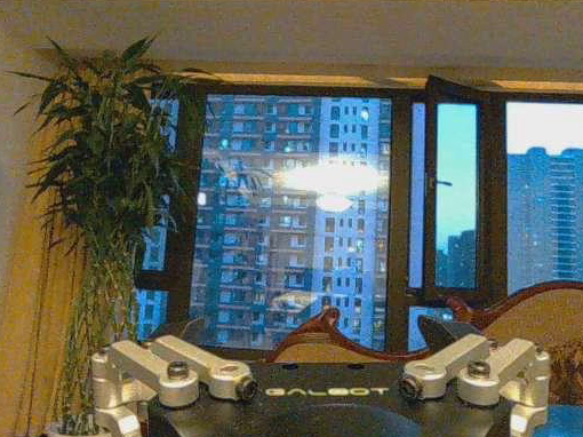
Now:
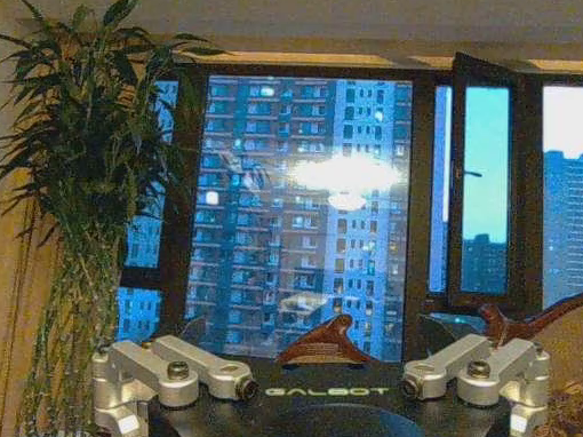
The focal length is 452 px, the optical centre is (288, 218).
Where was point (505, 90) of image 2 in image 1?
[473, 107]
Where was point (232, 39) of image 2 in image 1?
[229, 64]
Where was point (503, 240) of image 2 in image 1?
[472, 240]
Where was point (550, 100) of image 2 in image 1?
[513, 114]
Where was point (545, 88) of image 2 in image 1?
[509, 104]
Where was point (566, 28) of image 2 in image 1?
[521, 56]
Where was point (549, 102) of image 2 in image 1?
[512, 116]
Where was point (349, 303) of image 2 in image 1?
[338, 301]
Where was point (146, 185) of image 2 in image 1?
[160, 199]
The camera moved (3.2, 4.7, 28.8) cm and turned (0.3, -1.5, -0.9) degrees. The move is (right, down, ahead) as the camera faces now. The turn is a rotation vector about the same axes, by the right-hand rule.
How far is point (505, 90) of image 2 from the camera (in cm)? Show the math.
In image 1: (473, 107)
Lens distortion: small
Without the rotation = (473, 107) rotated by (-0.3, 1.5, 0.9) degrees = (488, 111)
Parallax in y = 111 - 90 = 21 px
Pixels from centre = 111 - 218 = -107 px
Depth = (focal length × move down - pixels from centre × move ahead) / parallax = (452 × 4.7 - (-107) × 28.8) / 21 = (2124.4 - (-3081.6)) / 21 = 5206 / 21 = 247.9 cm
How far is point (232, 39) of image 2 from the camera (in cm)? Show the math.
In image 1: (229, 64)
Lens distortion: small
Without the rotation = (229, 64) rotated by (-0.3, 1.5, 0.9) degrees = (243, 66)
Parallax in y = 66 - 39 = 27 px
Pixels from centre = 66 - 218 = -152 px
Depth = (focal length × move down - pixels from centre × move ahead) / parallax = (452 × 4.7 - (-152) × 28.8) / 27 = (2124.4 - (-4377.6)) / 27 = 6502 / 27 = 240.8 cm
